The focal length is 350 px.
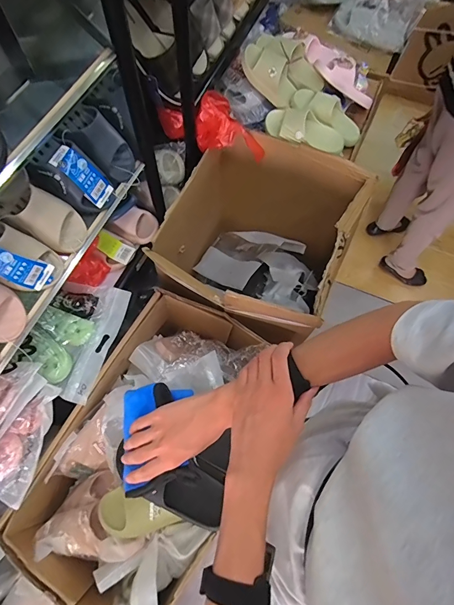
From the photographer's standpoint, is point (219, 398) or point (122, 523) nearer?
point (219, 398)

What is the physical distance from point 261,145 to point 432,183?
759 millimetres

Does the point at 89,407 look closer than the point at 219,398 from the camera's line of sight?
No

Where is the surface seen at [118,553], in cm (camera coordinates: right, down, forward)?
(-24.5, 56.6, 78.7)

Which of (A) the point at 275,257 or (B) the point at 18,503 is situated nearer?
(B) the point at 18,503

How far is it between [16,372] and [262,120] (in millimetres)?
952

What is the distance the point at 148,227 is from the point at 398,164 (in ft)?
4.18

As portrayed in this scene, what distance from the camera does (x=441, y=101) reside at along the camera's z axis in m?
1.14

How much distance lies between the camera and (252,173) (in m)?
1.14

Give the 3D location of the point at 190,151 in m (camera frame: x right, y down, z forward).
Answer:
(-0.109, -0.454, 1.049)

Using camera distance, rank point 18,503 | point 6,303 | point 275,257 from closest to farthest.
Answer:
point 6,303
point 18,503
point 275,257

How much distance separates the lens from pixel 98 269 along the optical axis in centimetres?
93.2

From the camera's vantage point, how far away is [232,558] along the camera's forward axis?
13.93 inches

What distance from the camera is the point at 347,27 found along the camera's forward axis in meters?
1.25

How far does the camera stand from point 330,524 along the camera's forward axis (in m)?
0.35

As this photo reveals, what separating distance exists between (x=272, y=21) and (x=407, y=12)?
0.50 meters

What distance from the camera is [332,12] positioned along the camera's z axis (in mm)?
1349

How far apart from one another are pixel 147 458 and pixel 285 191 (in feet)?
3.11

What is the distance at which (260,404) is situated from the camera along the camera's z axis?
1.377ft

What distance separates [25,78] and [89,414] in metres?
0.81

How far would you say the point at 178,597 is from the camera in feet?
2.33

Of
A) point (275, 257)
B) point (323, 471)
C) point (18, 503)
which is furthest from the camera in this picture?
point (275, 257)

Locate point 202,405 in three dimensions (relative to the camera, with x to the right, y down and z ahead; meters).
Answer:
(-0.032, 0.139, 0.471)
